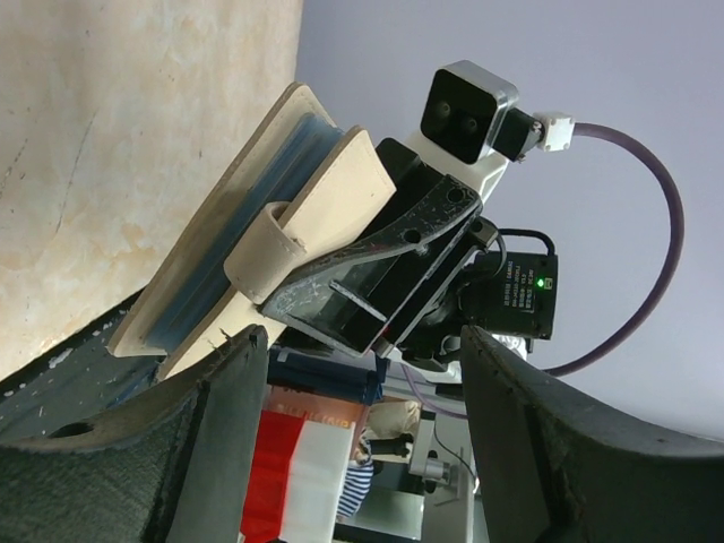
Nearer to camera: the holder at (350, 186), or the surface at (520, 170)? The holder at (350, 186)
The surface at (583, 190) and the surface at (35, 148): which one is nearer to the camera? The surface at (35, 148)
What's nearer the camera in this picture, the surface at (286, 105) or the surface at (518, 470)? The surface at (518, 470)
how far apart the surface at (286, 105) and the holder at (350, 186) 3.5 centimeters
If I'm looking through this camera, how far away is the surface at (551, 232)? 71.9 centimeters
